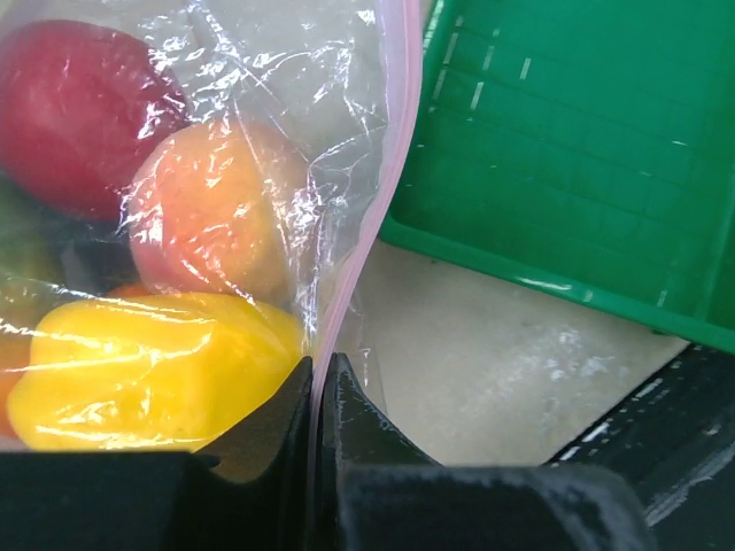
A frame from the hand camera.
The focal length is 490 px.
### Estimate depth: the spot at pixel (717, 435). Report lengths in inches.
12.6 inches

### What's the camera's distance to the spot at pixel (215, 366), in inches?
5.5 inches

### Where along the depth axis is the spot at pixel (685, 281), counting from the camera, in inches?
12.8 inches

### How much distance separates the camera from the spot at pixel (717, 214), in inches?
13.0 inches

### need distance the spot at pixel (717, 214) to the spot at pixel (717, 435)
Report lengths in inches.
5.7 inches

